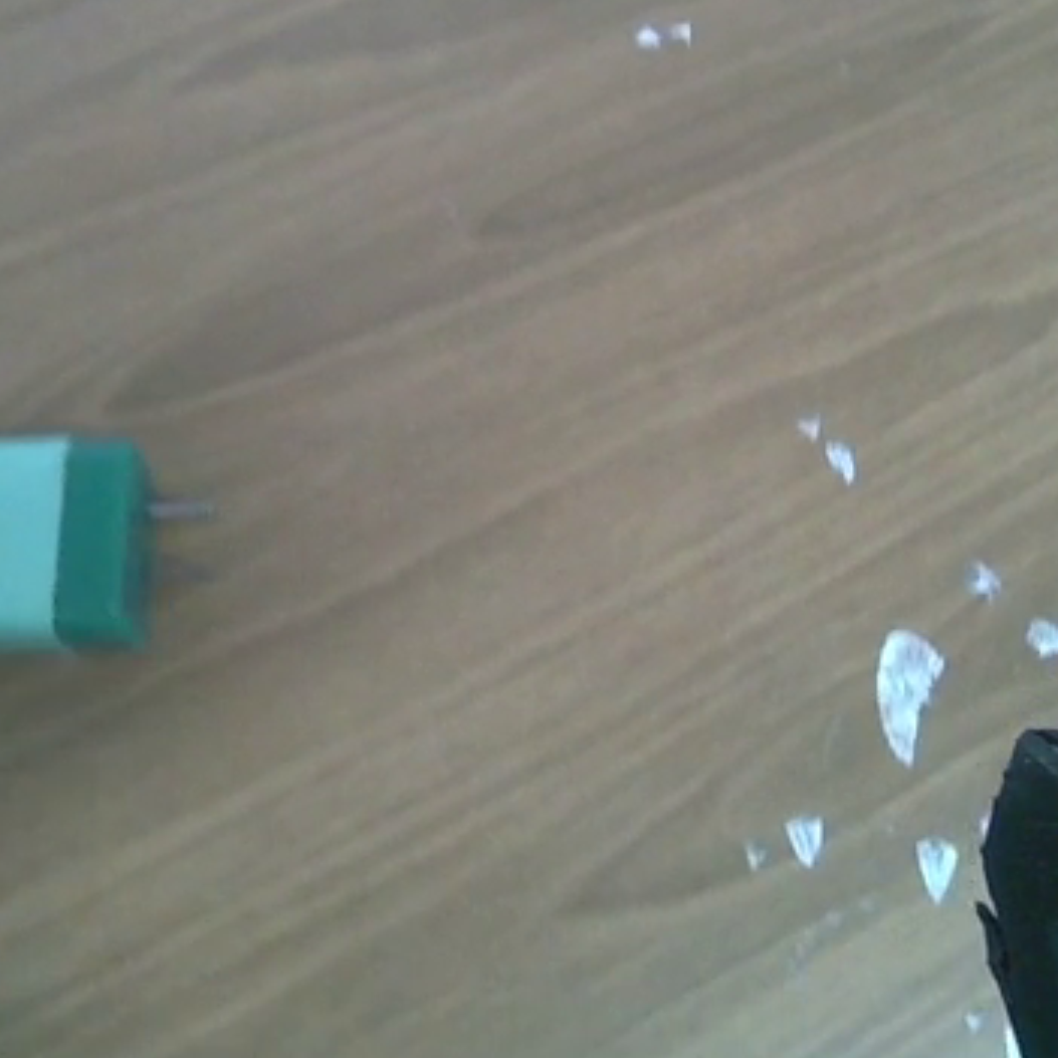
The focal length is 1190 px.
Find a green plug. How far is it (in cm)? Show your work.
Pixel: (31, 529)
Edge pixels: (54, 438), (54, 649)
Size in the image = 649 − 438 = 211 px
Actual size ≈ 4.2 cm
Distance from the camera = focal length × actual size / size in the image = 1190 × 4.2 / 211 = 23.7 cm
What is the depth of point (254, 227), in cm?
29.1
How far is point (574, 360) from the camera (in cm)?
28.1
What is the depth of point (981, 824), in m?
0.245
